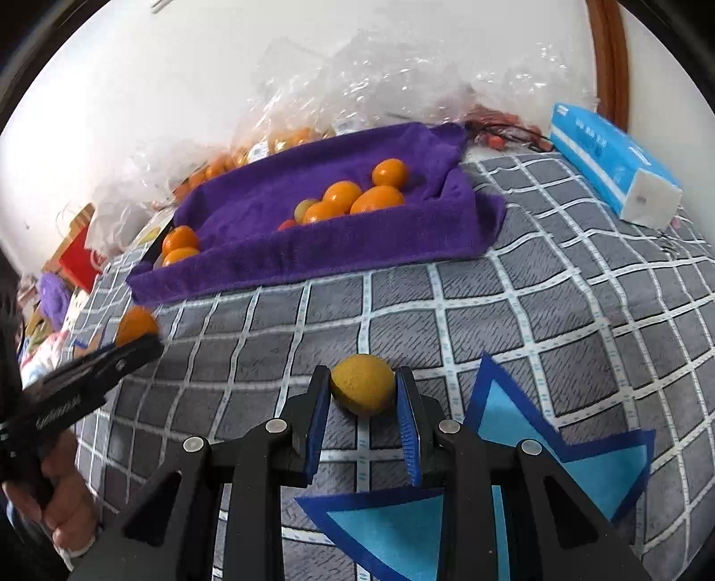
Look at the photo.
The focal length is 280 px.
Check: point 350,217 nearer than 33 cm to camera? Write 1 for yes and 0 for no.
1
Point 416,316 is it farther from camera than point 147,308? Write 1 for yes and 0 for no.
0
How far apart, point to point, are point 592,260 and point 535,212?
6.7 cm.
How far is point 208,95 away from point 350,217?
51.9 cm.
